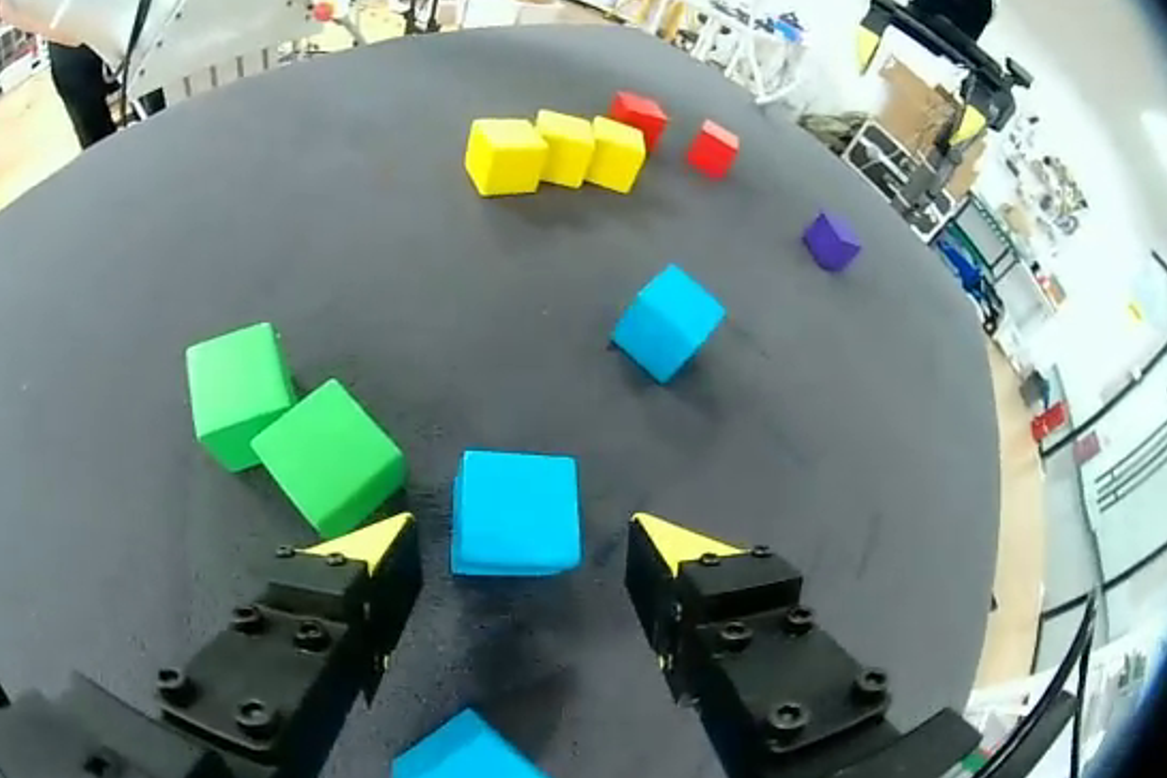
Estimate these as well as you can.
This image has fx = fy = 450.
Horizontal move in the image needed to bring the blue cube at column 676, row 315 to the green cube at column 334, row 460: left.
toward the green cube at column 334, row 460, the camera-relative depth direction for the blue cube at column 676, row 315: closer
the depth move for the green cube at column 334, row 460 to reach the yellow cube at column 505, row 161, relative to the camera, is farther
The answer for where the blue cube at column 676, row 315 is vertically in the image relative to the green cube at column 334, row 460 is up.
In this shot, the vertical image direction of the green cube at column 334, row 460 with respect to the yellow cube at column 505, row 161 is down.
